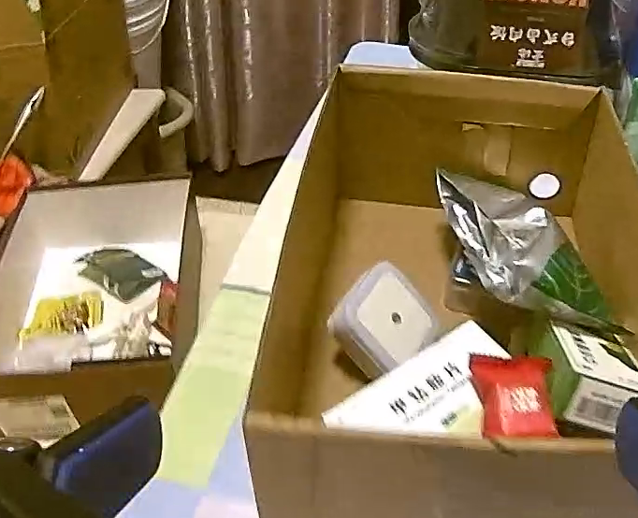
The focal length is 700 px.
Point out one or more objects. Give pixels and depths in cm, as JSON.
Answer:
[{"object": "green-white carton", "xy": [591, 374], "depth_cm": 34.1}, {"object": "white medicine box", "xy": [413, 397], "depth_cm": 37.4}, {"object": "open cardboard box", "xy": [479, 482], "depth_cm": 27.8}, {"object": "crumpled silver-green pouch", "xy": [521, 248], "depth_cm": 42.9}, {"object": "grey-white square case", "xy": [390, 327], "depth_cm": 43.4}, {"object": "red candy", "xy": [514, 397], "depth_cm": 35.4}]

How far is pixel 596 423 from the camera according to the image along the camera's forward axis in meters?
0.348

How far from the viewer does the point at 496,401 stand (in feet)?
1.172

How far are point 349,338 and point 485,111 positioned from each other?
217 mm

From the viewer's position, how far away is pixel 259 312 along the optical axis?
504 millimetres

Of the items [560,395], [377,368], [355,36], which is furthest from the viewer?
[355,36]

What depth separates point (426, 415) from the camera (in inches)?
14.42

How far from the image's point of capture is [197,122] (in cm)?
185.1

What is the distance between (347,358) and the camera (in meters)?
0.460

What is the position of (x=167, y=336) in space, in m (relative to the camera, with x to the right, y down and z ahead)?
(-0.185, 0.094, 0.835)

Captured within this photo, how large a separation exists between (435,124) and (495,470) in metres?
0.327

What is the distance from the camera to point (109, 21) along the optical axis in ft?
4.301

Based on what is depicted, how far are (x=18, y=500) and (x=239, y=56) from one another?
176.4cm

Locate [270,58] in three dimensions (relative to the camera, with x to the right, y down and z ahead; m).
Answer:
(-0.131, -0.519, 1.761)

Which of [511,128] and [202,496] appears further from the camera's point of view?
[511,128]

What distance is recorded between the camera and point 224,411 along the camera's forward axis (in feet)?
1.428

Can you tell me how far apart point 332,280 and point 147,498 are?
0.219m

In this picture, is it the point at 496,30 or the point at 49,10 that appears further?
the point at 49,10
